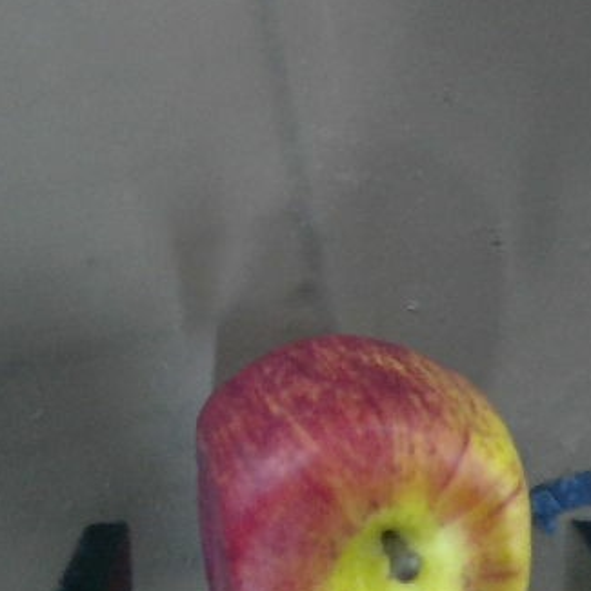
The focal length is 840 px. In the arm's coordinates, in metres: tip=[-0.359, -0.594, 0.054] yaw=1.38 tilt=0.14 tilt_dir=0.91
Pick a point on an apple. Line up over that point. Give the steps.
Apple: pixel (366, 502)
Going straight down, the gripper lands at: (353, 543)
Offset right in the picture ~ 0.000 m
Offset up in the picture ~ 0.014 m
Picture right, in the arm's axes = (cos(yaw), sin(yaw)) = (cos(1.38), sin(1.38)) = (0.190, 0.982)
Picture up, in the arm's axes = (-sin(yaw), cos(yaw)) = (-0.982, 0.190)
Move = offset right * picture right + offset up * picture up = 0.000 * (0.190, 0.982) + 0.014 * (-0.982, 0.190) = (-0.014, 0.003) m
New position = tip + move = (-0.359, -0.594) + (-0.014, 0.003) = (-0.373, -0.591) m
Length of the move = sqrt((-0.014)**2 + 0.003**2) = 0.014 m
Lined up before moving (within 0.02 m)? 0.014 < 0.02, so yes
